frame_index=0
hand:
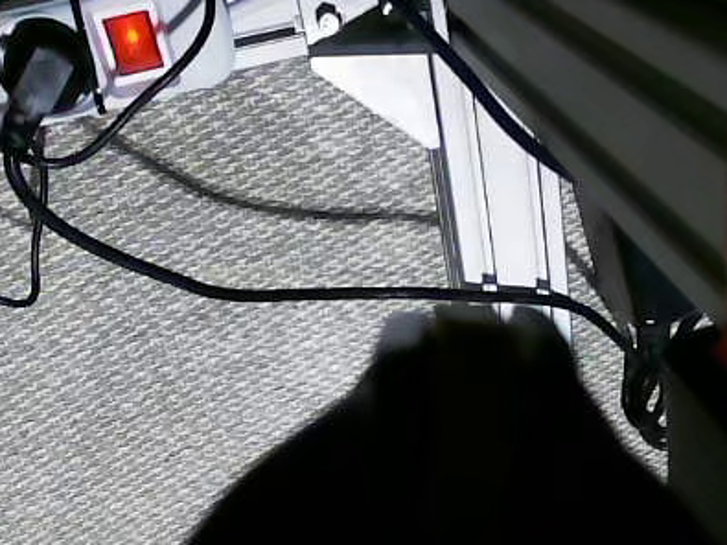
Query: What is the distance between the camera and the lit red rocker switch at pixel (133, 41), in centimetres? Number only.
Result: 51
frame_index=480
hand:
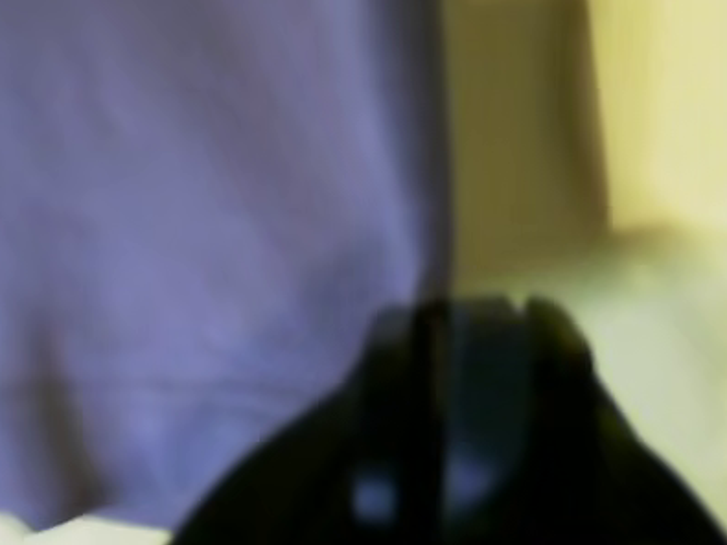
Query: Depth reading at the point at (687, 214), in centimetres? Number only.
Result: 17
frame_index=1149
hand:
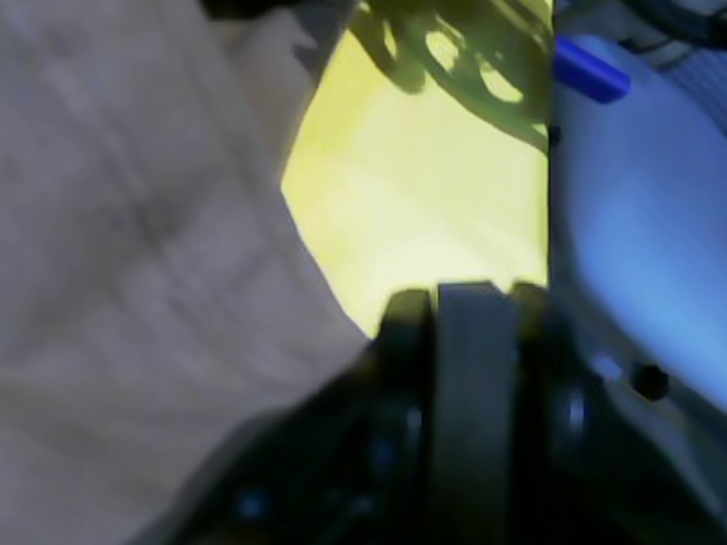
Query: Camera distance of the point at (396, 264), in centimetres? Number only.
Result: 24
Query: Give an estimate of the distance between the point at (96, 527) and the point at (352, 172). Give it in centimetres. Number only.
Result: 13
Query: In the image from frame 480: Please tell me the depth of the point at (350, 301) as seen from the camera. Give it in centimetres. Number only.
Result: 18
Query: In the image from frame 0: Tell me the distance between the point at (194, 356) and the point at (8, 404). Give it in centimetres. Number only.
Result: 12
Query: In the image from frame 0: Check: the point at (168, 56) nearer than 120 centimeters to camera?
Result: yep
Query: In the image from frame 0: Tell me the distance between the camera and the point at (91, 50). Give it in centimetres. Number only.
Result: 50
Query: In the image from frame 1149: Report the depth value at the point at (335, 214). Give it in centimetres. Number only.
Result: 24
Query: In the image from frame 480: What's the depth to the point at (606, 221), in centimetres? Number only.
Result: 17
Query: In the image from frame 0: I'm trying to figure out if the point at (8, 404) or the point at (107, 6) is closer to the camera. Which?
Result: point at (107, 6)
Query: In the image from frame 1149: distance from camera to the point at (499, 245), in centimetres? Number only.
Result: 27
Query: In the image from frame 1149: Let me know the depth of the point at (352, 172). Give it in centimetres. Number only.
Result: 25
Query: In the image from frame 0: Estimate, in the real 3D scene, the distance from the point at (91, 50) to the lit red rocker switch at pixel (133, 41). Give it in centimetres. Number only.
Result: 2
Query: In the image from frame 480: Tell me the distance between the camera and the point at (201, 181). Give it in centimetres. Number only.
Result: 19
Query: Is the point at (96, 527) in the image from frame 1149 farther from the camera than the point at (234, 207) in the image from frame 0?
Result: nope
